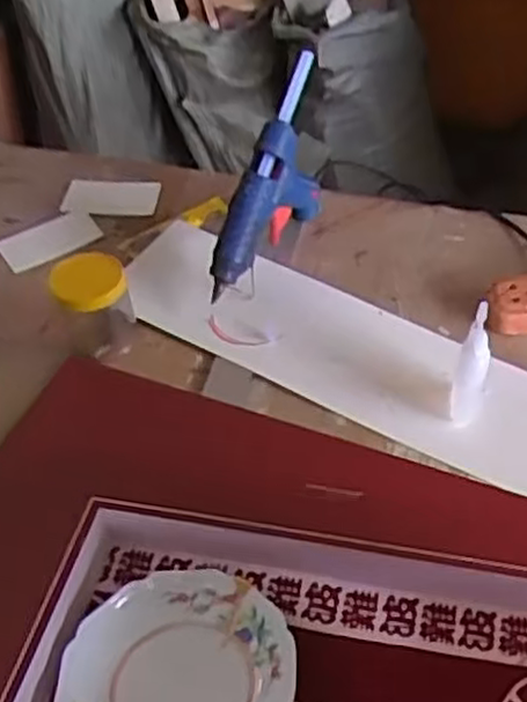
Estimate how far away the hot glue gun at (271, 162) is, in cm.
75.4
